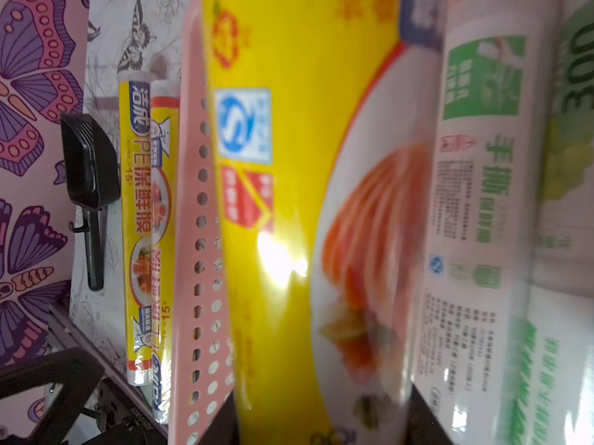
between pixel (8, 137) and pixel (293, 258) which is further from camera
Answer: Pixel (8, 137).
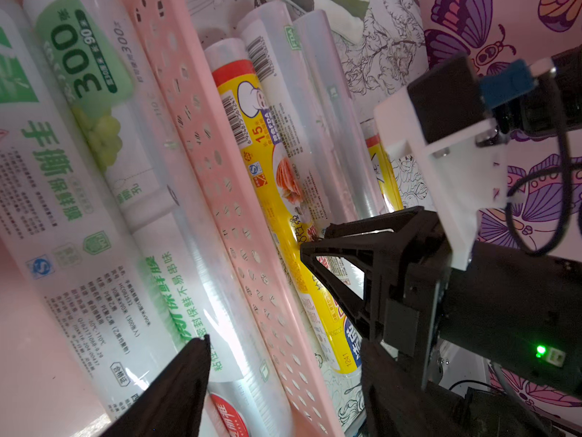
between pixel (259, 99) and pixel (123, 391) which is further from camera
Answer: Pixel (259, 99).
